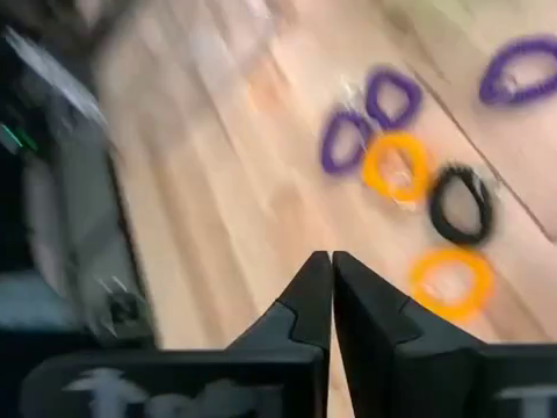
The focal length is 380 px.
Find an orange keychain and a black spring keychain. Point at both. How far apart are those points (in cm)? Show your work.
Orange keychain: at (425, 266), depth ~ 26.1 cm
Black spring keychain: at (461, 173), depth ~ 25.5 cm
Difference across the image ~ 6.8 cm
Depth difference = 26.1 - 25.5 = 0.6 cm
Straight-line distance = sqrt(difference across the image**2 + depth difference**2) = sqrt(6.8**2 + 0.6**2) = 6.8 cm
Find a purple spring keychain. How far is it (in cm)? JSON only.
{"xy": [494, 94], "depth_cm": 24.9}
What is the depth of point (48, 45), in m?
0.549
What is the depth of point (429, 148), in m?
0.273
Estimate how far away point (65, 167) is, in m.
0.594
